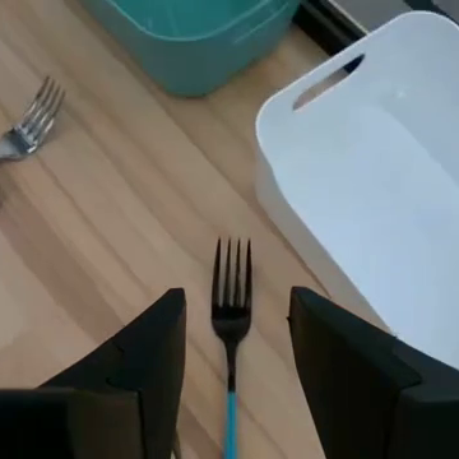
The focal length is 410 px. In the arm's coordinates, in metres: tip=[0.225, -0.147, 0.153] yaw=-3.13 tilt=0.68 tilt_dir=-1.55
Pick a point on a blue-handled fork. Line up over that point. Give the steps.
Blue-handled fork: pixel (230, 306)
Spot straight below the gripper: (223, 341)
Offset right in the picture ≈ 0.005 m
Offset up in the picture ≈ 0.022 m
Picture right, in the arm's axes = (cos(yaw), sin(yaw)) = (cos(-3.13), sin(-3.13)) = (-1.000, -0.012)
Picture up, in the arm's axes = (-sin(yaw), cos(yaw)) = (0.012, -1.000)
Move = offset right * picture right + offset up * picture up = 0.005 * (-1.000, -0.012) + 0.022 * (0.012, -1.000) = (-0.005, -0.022) m
Target = tip + move = (0.225, -0.147) + (-0.005, -0.022) = (0.220, -0.169) m
Distance to move = sqrt((-0.005)^2 + (-0.022)^2) = 0.023 m
Lined up already (within 0.02 m)? 0.023 >= 0.02, so no
